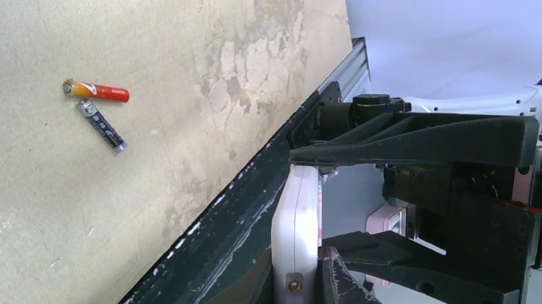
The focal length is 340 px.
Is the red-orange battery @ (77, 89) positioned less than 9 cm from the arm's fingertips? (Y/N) N
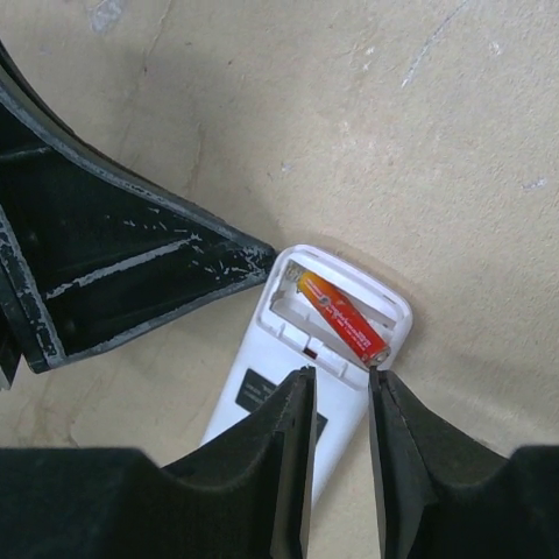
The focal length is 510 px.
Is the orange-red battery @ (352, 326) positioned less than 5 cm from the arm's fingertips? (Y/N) Y
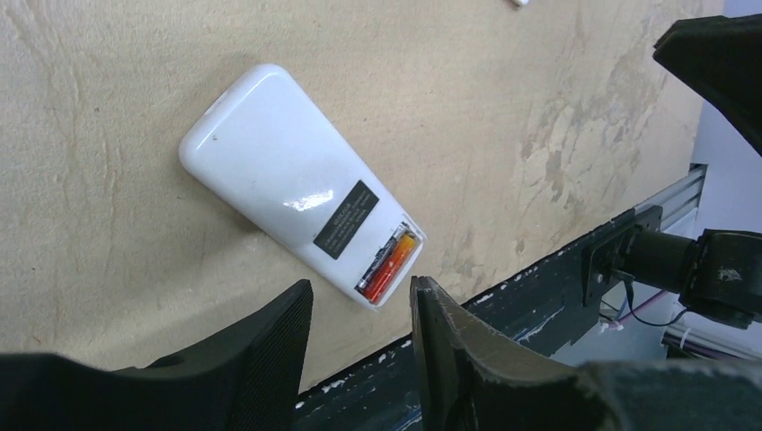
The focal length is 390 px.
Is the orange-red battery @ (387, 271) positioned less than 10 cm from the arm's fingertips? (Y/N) Y
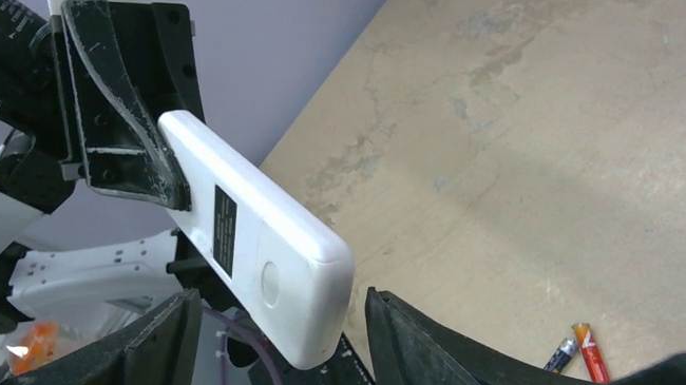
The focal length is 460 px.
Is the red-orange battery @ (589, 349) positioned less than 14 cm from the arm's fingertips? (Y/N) N
